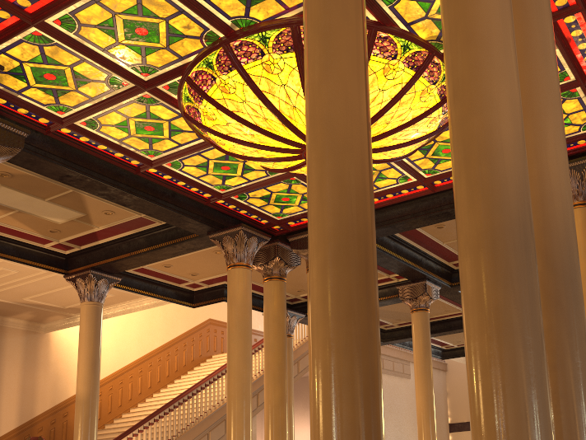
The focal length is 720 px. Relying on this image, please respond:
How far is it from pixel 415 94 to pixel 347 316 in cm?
426

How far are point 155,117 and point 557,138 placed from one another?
527 centimetres

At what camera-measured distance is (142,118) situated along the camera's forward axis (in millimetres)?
8308

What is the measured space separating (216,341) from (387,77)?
16.2m

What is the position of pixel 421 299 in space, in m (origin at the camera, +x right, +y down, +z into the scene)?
(2.44, 1.48, 13.27)

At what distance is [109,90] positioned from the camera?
7797 millimetres

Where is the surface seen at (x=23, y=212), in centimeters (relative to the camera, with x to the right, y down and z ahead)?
(-374, -6, 1077)

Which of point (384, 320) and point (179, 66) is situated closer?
point (179, 66)

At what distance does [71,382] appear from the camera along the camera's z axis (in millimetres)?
17667

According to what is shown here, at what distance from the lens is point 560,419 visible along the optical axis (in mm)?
3397

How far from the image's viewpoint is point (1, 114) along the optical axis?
26.7 ft

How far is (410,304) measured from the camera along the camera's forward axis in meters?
13.4

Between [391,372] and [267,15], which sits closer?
[267,15]

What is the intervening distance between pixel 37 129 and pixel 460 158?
6.29m

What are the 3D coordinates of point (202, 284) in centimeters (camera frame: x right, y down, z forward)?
(-173, 128, 1424)

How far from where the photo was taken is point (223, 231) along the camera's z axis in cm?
1064

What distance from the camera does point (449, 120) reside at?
11.2 ft

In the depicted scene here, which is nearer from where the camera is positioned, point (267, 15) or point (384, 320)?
point (267, 15)

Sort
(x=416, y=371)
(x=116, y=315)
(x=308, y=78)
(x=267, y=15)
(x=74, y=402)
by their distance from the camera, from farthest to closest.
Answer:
1. (x=74, y=402)
2. (x=116, y=315)
3. (x=416, y=371)
4. (x=267, y=15)
5. (x=308, y=78)

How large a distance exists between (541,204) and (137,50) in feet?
15.0

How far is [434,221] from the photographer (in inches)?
412

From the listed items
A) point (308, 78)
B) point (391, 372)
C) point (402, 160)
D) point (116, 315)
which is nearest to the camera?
point (308, 78)

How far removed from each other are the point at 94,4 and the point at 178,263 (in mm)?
6981
